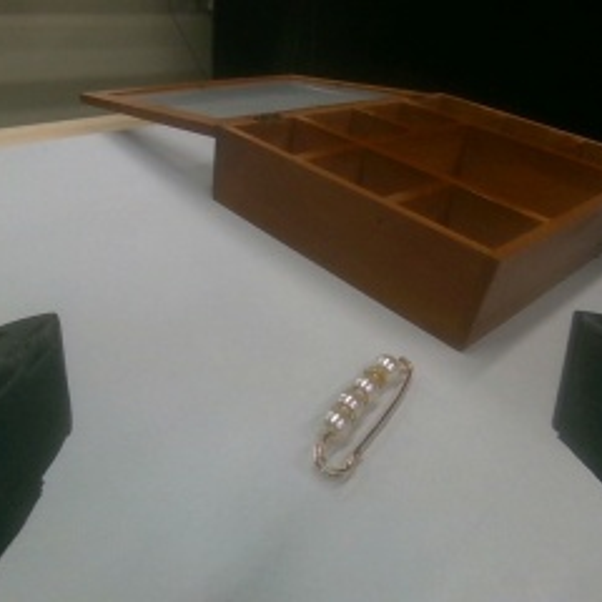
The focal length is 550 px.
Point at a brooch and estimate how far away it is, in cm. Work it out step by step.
Location: (364, 415)
Edges: (337, 398), (381, 427)
Apparent size = √((381 - 337)² + (427 - 398)²) = 53 px
Real size ≈ 2.0 cm
Depth = focal length · real size / apparent size = 550 · 2.0 / 53 = 20.8 cm
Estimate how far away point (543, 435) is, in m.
0.22
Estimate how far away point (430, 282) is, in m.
0.26
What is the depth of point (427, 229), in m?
0.25
